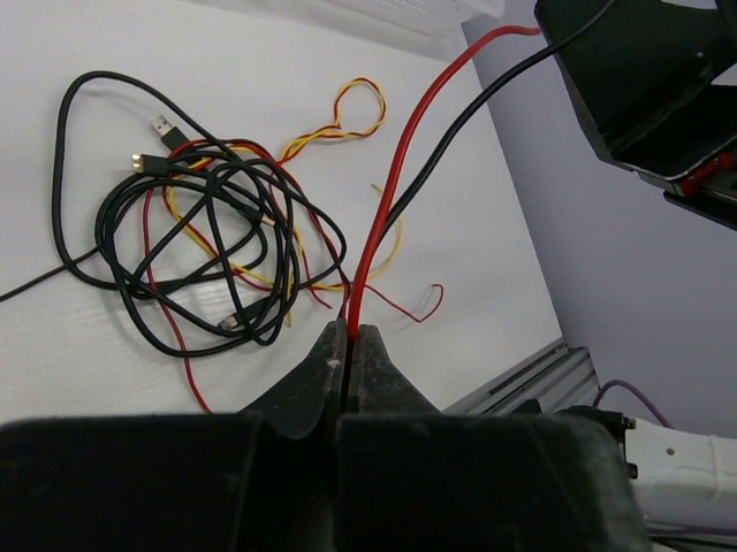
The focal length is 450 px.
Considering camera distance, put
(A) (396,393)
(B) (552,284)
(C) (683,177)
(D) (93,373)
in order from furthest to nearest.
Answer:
(B) (552,284) > (D) (93,373) > (C) (683,177) > (A) (396,393)

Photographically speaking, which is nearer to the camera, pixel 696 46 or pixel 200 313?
pixel 696 46

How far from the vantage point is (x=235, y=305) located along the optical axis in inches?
13.18

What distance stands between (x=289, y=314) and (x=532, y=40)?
0.626 m

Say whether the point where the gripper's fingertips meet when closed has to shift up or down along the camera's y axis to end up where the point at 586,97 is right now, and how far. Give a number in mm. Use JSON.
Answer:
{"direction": "up", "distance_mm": 93}

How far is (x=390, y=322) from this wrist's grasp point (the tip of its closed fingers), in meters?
0.332

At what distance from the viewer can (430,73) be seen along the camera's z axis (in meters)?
0.649

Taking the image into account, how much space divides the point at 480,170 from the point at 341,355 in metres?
0.622

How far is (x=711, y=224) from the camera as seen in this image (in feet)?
2.004

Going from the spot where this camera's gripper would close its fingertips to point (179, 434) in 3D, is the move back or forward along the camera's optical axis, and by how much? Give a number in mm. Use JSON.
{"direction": "back", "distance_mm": 117}

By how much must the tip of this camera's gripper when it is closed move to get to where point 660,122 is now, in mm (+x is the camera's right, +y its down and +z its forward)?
(130, -85, 43)

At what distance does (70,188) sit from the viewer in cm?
30.7

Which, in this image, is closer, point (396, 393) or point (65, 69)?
point (396, 393)

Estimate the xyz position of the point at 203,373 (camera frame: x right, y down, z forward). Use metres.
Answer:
(-0.126, 0.068, 0.337)

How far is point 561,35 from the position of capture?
6.84 inches

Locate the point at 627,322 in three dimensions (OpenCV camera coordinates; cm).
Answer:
(40.3, 6.3, 70.6)

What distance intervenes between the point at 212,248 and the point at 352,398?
31.0 centimetres

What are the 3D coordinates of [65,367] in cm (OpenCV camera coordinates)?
(-19.3, 5.4, 28.1)

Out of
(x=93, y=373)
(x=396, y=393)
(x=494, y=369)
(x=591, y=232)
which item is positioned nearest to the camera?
(x=396, y=393)

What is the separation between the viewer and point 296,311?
1.327 feet

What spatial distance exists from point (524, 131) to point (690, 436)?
529 mm

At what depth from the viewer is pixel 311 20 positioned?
1.669 ft

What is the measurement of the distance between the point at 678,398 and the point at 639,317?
0.132 m

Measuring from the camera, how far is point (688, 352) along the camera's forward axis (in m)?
0.655

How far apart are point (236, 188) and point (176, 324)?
0.125 m

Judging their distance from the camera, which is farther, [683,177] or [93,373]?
[93,373]

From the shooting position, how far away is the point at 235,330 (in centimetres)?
34.8
